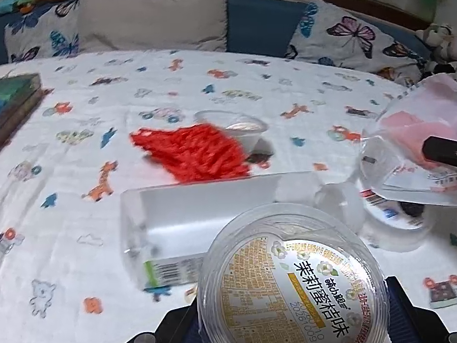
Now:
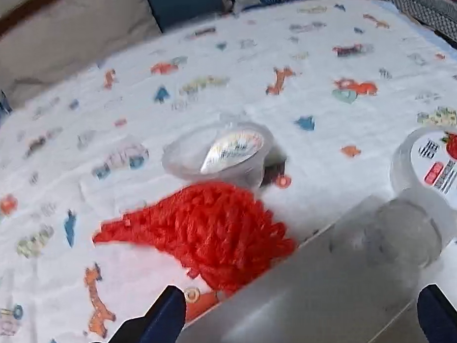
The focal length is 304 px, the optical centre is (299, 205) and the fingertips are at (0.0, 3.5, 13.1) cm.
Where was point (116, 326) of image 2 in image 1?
[109, 197]
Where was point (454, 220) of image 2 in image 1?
[367, 220]
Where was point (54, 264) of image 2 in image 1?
[83, 152]
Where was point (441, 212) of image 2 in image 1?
[356, 207]
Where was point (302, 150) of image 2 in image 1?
[287, 153]
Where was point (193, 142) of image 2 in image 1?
[216, 117]
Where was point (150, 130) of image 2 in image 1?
[191, 105]
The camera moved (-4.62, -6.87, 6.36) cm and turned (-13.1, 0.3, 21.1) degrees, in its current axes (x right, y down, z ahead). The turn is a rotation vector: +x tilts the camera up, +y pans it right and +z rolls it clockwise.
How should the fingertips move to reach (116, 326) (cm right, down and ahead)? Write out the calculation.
Same point in image 1: (109, 197)
Lens distortion: too large to triangulate
Depth by eye ≈ 14.6 cm
Right of the camera ≈ -10.9 cm
Down from the camera ≈ 7.2 cm
Offset = (right, down, depth) - fingertips = (-10.9, 7.2, 14.6) - (0.0, 3.5, 13.1) = (-10.9, 3.7, 1.5) cm
If I closed now, would that point be between the fingertips? no
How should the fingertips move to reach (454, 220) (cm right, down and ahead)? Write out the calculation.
Same point in image 1: (367, 220)
Lens distortion: too large to triangulate
Depth by eye ≈ 16.8 cm
Right of the camera ≈ 9.5 cm
Down from the camera ≈ 0.9 cm
Offset = (right, down, depth) - fingertips = (9.5, 0.9, 16.8) - (0.0, 3.5, 13.1) = (9.5, -2.6, 3.7) cm
If I closed now, would that point be between the fingertips? no
